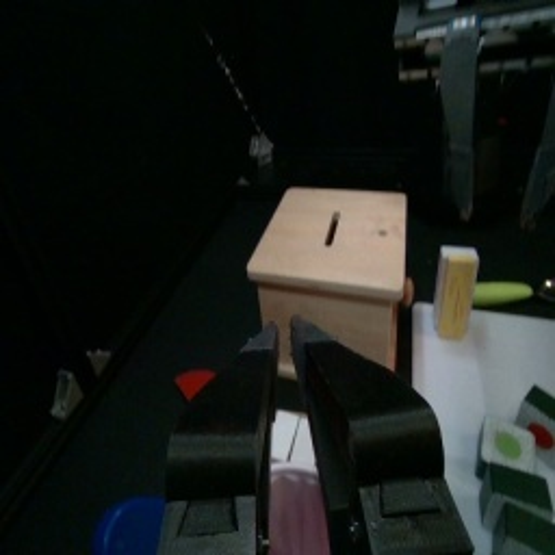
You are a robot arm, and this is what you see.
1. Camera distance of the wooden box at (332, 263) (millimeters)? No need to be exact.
311 mm
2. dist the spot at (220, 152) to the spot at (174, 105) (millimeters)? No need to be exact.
138 mm
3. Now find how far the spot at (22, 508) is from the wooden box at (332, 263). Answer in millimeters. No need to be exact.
328 mm
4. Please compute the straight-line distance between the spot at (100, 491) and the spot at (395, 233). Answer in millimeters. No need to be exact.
331 mm
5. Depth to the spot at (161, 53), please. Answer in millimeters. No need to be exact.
469 mm
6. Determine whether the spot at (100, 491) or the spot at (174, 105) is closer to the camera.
The spot at (100, 491)
